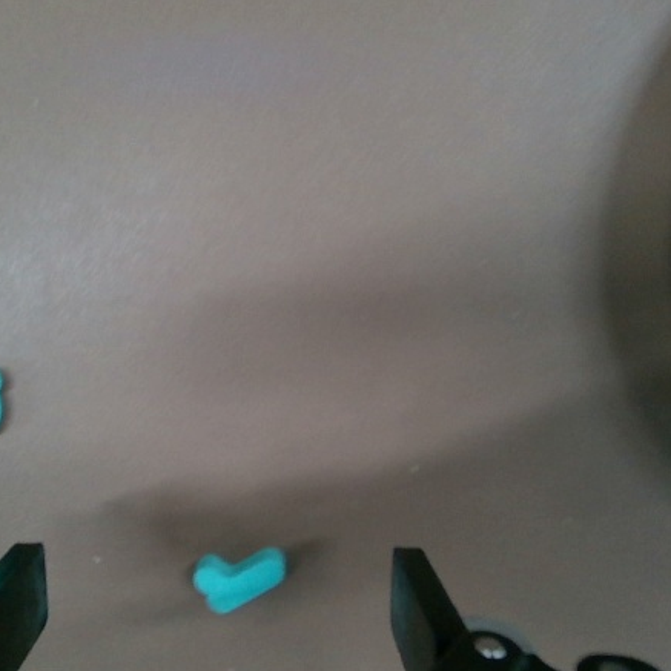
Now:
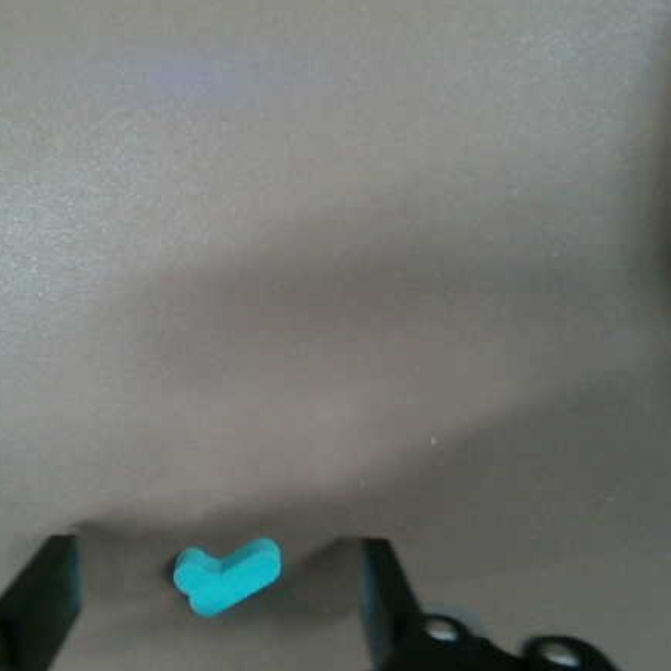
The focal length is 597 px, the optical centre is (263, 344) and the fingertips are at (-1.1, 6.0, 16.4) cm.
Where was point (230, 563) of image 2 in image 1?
[242, 568]
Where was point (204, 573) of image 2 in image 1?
[220, 576]
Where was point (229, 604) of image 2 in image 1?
[240, 603]
